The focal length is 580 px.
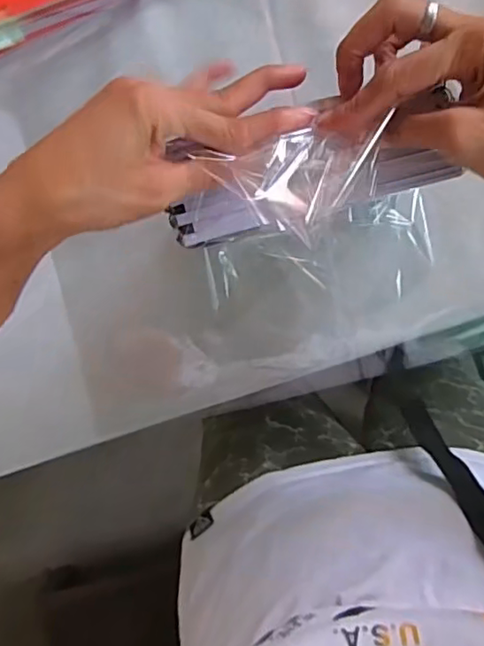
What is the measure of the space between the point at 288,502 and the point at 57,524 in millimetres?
1154

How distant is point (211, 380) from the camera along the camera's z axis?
516mm

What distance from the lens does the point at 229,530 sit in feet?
1.766

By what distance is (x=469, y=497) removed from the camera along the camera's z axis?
1.436 ft

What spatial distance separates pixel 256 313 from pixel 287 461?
0.184 m

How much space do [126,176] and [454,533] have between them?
1.028ft

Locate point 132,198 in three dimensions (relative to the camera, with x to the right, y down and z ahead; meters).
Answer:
(-0.049, -0.058, 0.255)

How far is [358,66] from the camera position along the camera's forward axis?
26.4 cm

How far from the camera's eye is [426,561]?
1.300 ft

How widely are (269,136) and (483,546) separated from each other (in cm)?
28.9

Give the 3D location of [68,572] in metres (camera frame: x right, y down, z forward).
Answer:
(-0.418, 0.572, 1.567)

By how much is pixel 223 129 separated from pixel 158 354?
0.953ft

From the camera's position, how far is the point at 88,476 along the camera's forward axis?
151.0cm

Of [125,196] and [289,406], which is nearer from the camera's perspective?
[125,196]

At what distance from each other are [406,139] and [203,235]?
11.2 centimetres

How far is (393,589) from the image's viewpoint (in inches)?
15.16

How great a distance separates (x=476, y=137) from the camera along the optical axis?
9.32 inches

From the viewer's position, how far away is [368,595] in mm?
385

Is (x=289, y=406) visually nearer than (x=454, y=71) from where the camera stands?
No

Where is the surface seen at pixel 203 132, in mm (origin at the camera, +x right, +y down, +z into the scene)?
(-18, -91, 263)
